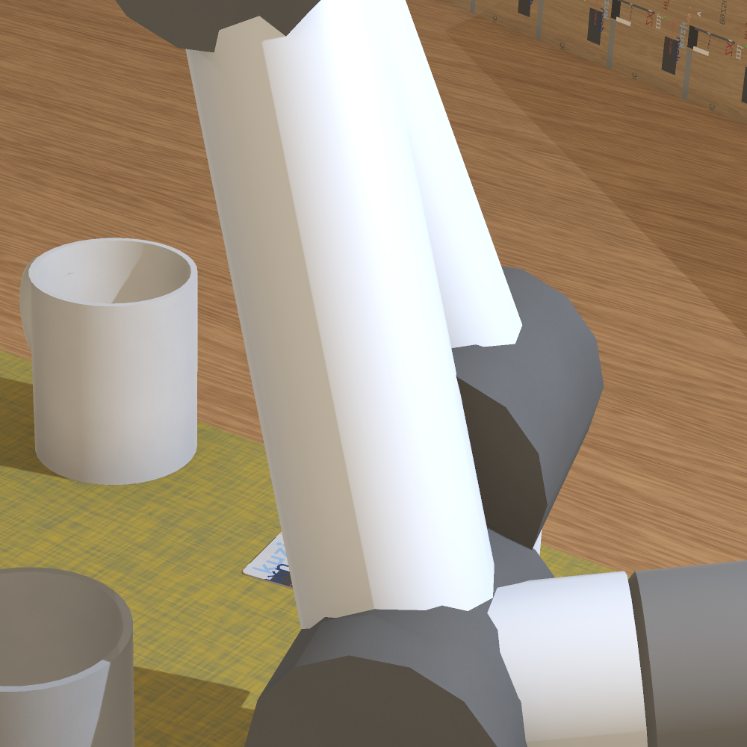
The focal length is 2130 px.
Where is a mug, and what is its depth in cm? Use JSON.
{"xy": [113, 358], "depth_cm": 97.2}
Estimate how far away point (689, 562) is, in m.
2.400
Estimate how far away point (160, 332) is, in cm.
97.6
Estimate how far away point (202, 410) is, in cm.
268.2
